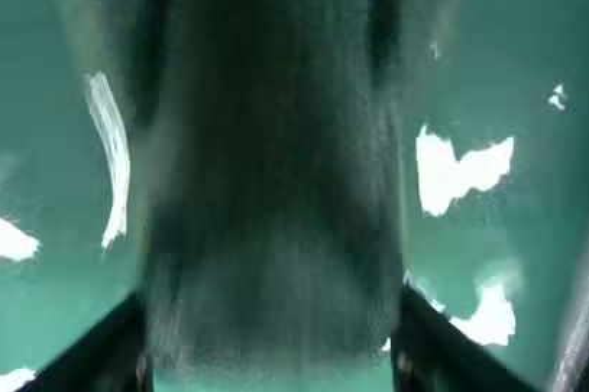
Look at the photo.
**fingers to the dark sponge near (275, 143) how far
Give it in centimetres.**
about 3.6 cm

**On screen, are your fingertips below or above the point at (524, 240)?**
below

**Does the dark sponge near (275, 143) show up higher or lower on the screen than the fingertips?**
higher

